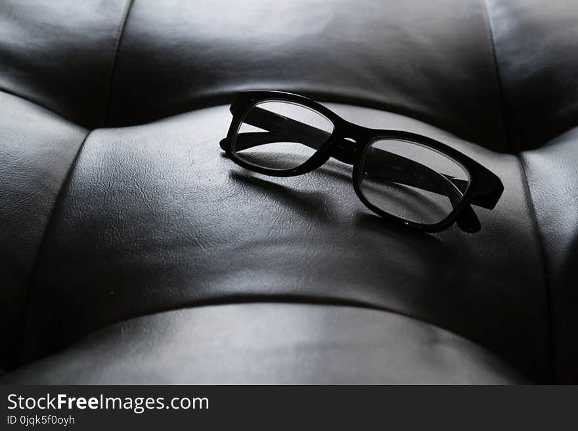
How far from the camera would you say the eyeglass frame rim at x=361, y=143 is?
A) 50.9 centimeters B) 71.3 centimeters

A) 50.9 centimeters

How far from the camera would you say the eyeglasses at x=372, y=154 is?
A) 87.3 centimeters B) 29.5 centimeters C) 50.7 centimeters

C) 50.7 centimeters

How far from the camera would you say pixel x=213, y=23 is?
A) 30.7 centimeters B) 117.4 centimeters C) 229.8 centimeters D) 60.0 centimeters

D) 60.0 centimeters

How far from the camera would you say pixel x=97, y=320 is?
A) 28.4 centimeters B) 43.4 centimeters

B) 43.4 centimeters

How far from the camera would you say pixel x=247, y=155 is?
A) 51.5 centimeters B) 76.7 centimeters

A) 51.5 centimeters

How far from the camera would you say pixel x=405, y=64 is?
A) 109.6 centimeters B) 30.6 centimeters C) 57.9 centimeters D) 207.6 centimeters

C) 57.9 centimeters

